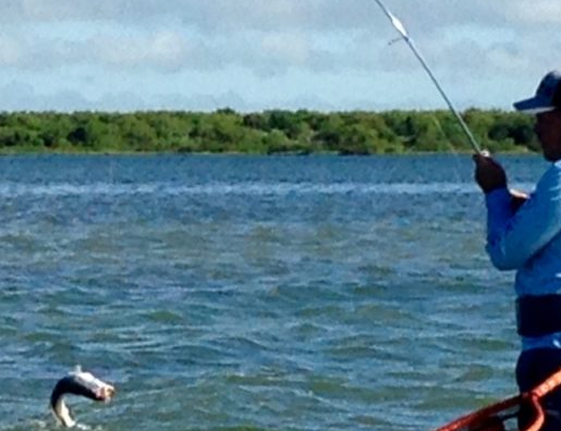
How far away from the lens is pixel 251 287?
22405 millimetres

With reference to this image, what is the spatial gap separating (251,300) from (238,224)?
1734 centimetres

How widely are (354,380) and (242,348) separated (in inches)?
83.3

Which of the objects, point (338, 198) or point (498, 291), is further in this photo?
point (338, 198)

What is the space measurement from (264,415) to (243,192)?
156ft

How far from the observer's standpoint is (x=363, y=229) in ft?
119

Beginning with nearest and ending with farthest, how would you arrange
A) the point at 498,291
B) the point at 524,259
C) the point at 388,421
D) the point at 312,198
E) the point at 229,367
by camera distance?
the point at 524,259 → the point at 388,421 → the point at 229,367 → the point at 498,291 → the point at 312,198

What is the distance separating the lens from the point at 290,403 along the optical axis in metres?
13.1

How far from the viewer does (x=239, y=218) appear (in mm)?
41183

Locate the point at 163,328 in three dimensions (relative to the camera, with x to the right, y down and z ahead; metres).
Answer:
(-0.93, 0.90, 17.95)

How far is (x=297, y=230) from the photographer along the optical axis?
3594cm

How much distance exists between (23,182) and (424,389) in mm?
59525

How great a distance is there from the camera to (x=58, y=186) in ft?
223

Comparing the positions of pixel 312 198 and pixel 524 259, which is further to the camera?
pixel 312 198

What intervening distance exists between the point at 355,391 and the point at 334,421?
1372 mm

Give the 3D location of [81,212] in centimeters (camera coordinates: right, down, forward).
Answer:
(-400, -5, 4494)

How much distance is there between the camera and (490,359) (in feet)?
50.9

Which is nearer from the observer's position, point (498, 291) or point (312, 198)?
point (498, 291)

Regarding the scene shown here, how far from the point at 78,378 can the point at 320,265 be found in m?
14.5

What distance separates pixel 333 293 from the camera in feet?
70.6

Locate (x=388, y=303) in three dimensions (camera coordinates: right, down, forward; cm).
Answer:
(98, 80, 2048)

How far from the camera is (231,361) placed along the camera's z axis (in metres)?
15.4

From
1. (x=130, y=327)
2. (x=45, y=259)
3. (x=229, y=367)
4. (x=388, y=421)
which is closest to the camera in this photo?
(x=388, y=421)
